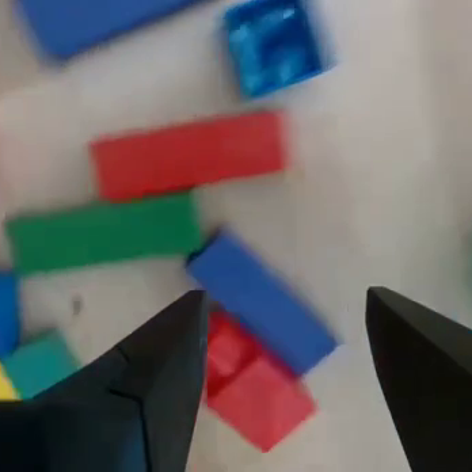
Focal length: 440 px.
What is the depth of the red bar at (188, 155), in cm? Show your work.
True span ≈ 7.4 cm
Endpoints: (94, 172), (282, 139)
Apparent span = sqrt((282 - 94)^2 + (172 - 139)^2) = 191 px
Distance from the camera = focal length * true span / apparent span = 440 * 7.4 / 191 = 17.0 cm
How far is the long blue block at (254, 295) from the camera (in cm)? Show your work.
True span ≈ 7.2 cm
Endpoints: (204, 249), (322, 359)
Apparent span = sqrt((322 - 204)^2 + (359 - 249)^2) = 161 px
Distance from the camera = focal length * true span / apparent span = 440 * 7.2 / 161 = 19.7 cm
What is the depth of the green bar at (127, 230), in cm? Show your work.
True span ≈ 7.5 cm
Endpoints: (12, 245), (197, 221)
Apparent span = sqrt((197 - 12)^2 + (245 - 221)^2) = 187 px
Distance from the camera = focal length * true span / apparent span = 440 * 7.5 / 187 = 17.6 cm
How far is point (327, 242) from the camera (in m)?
0.199
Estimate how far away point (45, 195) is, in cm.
18.2
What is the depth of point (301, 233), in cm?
19.7
